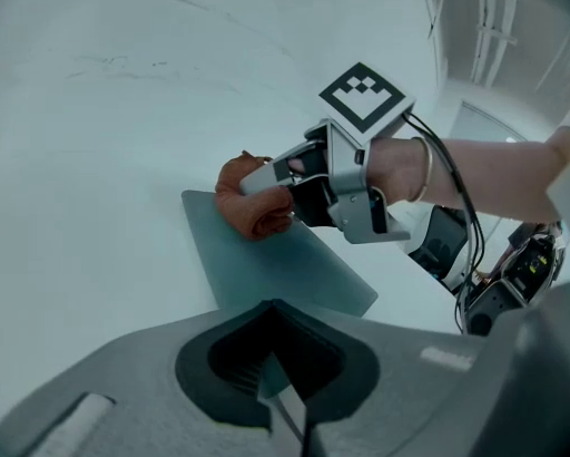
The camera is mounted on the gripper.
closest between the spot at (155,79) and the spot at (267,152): the spot at (155,79)
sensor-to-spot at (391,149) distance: 122 mm
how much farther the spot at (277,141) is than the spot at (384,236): 307 mm
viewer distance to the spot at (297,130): 469 mm
